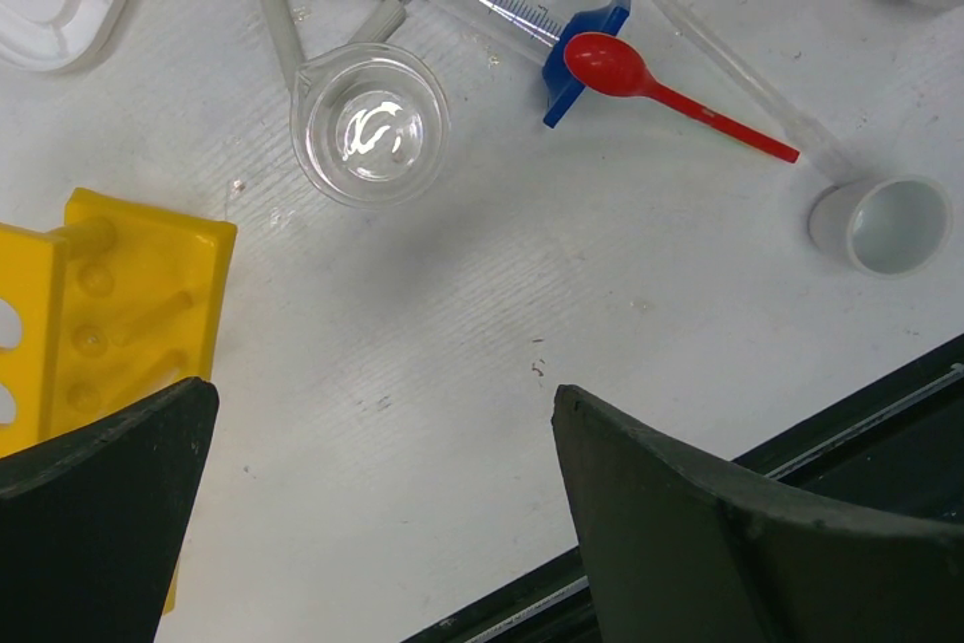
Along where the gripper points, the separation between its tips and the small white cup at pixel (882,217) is 13.0 centimeters.
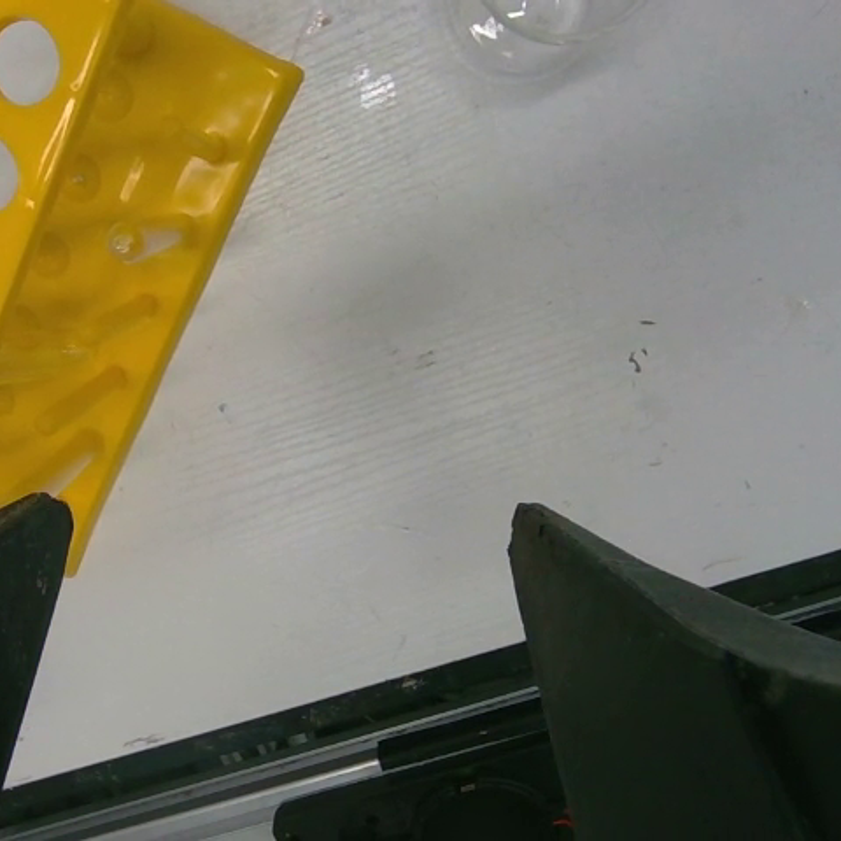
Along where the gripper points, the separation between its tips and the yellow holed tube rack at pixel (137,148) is 17.5 centimeters.
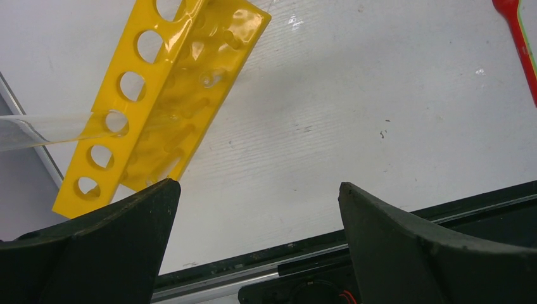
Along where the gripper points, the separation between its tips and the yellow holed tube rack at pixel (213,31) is 16.8 centimeters.
